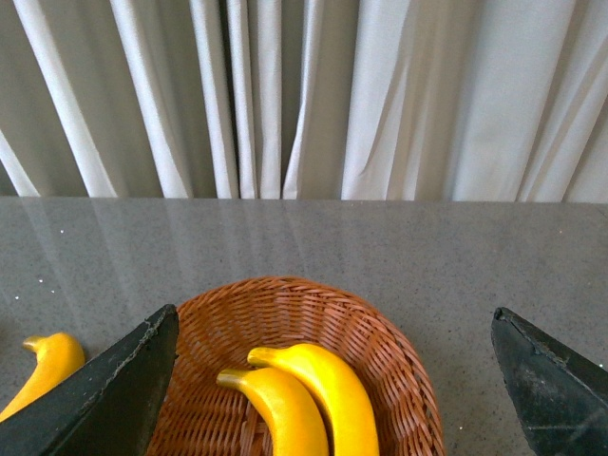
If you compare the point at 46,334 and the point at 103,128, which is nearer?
the point at 46,334

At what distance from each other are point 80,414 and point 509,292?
0.467 meters

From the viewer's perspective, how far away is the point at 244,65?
0.513m

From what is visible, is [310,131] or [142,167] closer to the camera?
[310,131]

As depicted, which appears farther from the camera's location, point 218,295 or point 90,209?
point 90,209

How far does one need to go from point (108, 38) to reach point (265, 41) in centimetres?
24.3

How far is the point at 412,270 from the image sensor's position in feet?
1.559

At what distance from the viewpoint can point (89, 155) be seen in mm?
609

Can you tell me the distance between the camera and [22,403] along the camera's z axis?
290 millimetres

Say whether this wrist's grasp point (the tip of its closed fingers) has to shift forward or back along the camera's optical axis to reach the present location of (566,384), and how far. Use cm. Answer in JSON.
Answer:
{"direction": "back", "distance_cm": 2.6}

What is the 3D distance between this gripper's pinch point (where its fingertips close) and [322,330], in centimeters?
26.5

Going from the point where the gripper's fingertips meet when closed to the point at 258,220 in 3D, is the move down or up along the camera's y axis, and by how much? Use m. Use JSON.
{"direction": "up", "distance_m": 0.040}

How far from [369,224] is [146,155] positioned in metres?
0.394

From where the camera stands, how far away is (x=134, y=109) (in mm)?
603

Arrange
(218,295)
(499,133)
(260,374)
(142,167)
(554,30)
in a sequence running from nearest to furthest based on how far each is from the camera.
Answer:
(260,374) → (218,295) → (554,30) → (499,133) → (142,167)

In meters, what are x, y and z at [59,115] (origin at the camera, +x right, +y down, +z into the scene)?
(-0.379, -0.181, 0.581)

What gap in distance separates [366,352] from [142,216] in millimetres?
434

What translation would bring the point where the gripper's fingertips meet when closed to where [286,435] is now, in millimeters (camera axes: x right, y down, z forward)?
(-20, 113, 150)

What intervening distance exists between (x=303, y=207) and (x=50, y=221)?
397 mm

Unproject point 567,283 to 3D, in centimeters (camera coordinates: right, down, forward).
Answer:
(31.5, 6.1, 44.7)

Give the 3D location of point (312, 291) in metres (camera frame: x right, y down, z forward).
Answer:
(0.007, 0.055, 0.353)

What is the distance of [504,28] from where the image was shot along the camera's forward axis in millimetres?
468

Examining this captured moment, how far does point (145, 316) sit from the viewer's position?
41.9 cm

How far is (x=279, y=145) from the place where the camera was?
0.583m

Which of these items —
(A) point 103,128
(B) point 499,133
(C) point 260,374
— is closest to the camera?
(C) point 260,374

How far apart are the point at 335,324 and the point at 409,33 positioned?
0.361 meters

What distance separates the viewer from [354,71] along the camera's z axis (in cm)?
51.2
